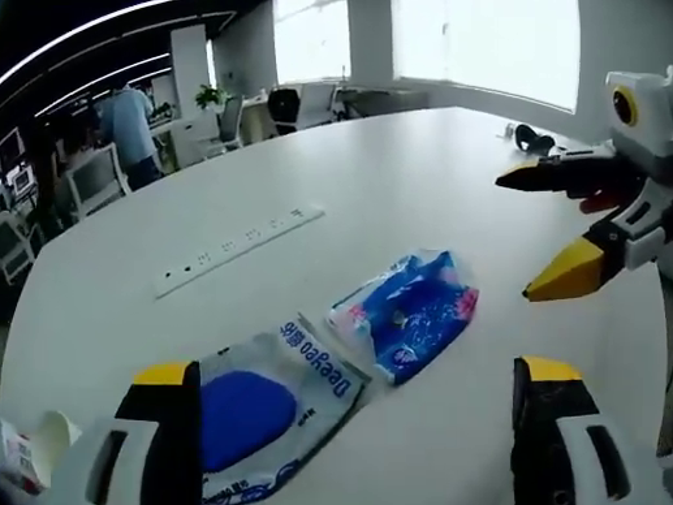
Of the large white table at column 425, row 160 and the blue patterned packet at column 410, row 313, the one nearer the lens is the blue patterned packet.
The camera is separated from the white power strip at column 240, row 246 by 0.388 m.
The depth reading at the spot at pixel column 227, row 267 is 0.351 m.
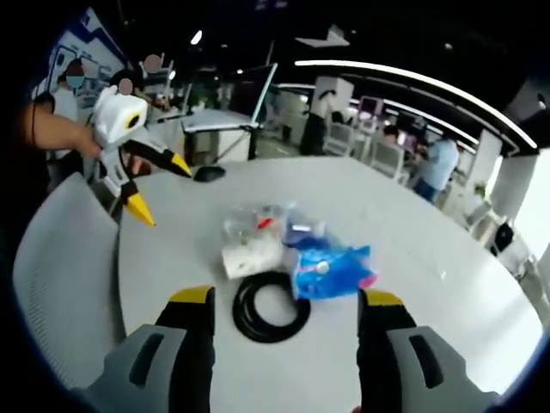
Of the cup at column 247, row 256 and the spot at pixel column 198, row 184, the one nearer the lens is the cup at column 247, row 256.
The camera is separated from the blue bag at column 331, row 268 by 0.253 m.
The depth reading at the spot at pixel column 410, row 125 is 2.392 m.
